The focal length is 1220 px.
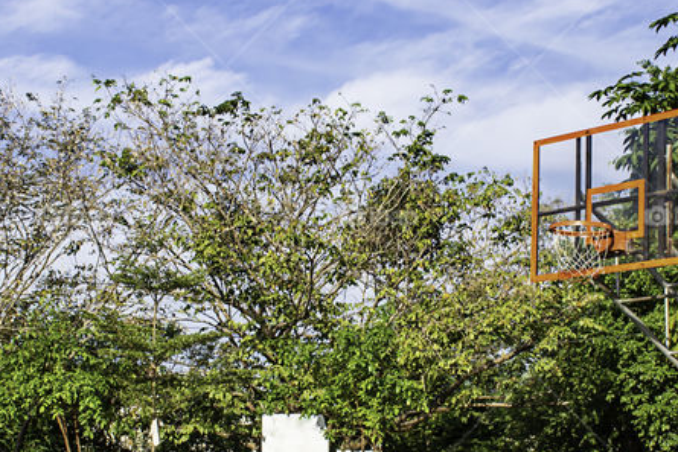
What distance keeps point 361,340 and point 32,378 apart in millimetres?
6428

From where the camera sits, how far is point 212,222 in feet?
83.0

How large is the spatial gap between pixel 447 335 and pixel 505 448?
392 inches

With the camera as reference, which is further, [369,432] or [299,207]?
[299,207]

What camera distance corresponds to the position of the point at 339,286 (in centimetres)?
2626

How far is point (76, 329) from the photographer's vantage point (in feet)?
83.4

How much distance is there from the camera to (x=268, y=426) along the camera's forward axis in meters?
22.9

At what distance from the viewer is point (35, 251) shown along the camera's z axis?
90.2 ft

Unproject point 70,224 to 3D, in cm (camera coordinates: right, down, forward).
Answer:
(-600, -3, 2734)

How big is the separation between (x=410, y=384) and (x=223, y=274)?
5778 mm

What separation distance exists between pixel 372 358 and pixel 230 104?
23.4ft

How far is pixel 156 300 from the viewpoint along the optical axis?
25647 mm

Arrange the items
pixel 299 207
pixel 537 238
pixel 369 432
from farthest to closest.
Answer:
1. pixel 299 207
2. pixel 369 432
3. pixel 537 238

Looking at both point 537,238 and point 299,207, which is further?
point 299,207

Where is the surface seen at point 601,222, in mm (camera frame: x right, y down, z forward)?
(3603, -40, 16741)

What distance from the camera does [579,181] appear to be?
55.9 ft

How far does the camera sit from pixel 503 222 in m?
26.5

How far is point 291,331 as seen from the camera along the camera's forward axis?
2610cm

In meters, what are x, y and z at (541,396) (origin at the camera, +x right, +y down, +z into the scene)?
(4.78, 4.03, 28.64)

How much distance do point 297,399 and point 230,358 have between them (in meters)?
2.89

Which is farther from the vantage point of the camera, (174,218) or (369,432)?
(174,218)

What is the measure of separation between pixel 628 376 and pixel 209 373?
8616 mm

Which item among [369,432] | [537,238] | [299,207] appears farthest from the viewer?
[299,207]
